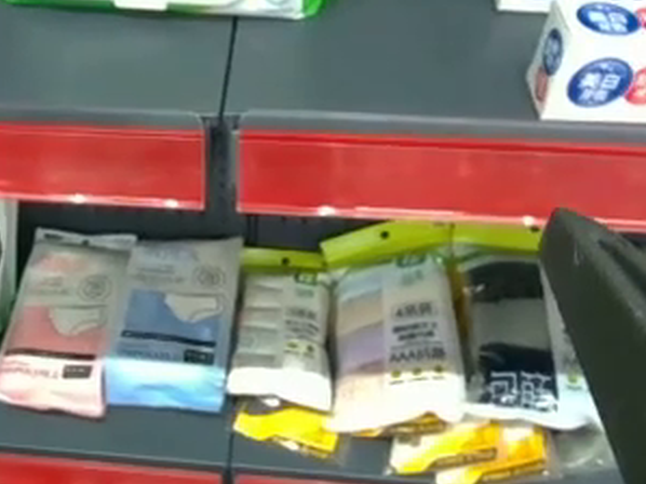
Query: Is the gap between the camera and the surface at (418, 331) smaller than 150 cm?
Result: Yes
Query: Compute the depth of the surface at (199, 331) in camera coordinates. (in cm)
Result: 69.3 cm
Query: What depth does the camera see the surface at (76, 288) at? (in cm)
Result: 71.2 cm
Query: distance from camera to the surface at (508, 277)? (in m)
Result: 0.704 m
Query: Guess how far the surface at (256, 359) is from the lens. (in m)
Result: 0.679 m
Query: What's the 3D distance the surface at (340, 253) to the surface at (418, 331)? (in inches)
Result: 5.1 in
